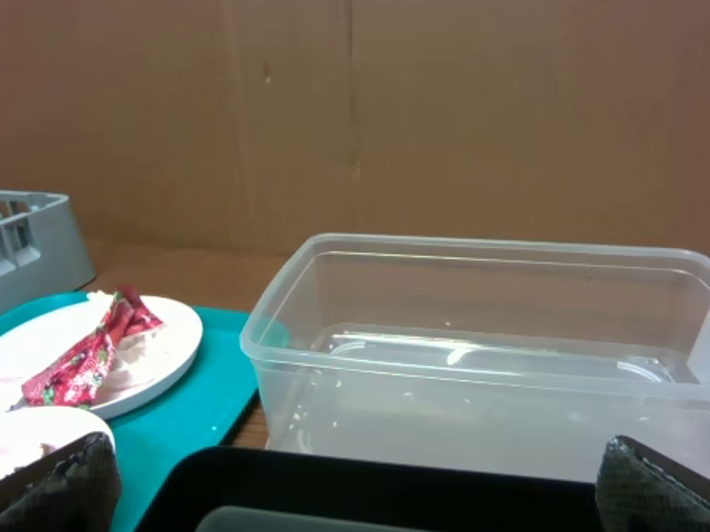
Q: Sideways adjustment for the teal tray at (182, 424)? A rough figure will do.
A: Left 13 centimeters
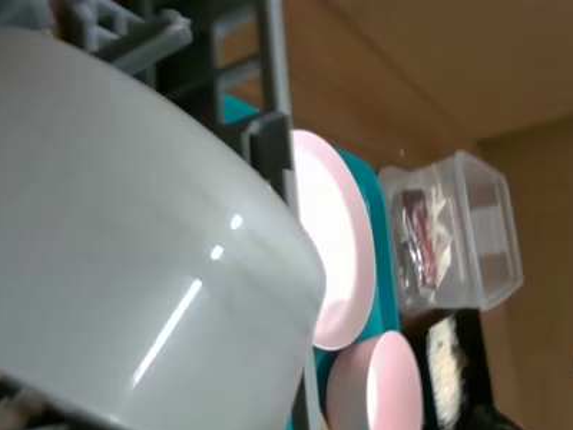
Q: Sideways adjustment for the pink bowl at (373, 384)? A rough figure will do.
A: Right 3 centimeters
